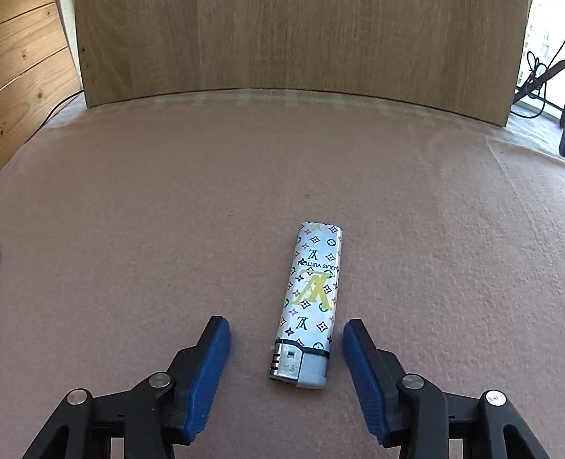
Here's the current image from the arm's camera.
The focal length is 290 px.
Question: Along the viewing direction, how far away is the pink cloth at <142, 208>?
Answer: It's about 18 cm away.

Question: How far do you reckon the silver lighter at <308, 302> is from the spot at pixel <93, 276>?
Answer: Around 12 cm.

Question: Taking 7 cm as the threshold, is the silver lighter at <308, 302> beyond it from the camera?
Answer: yep

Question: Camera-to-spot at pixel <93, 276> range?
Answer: I'd estimate 14 cm.

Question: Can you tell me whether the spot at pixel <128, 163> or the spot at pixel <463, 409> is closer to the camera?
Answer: the spot at pixel <463, 409>

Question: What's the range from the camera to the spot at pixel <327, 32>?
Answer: 25 cm, roughly.

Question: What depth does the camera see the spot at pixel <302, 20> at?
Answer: 25 cm from the camera.

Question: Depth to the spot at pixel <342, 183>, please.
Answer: I'd say 19 cm.

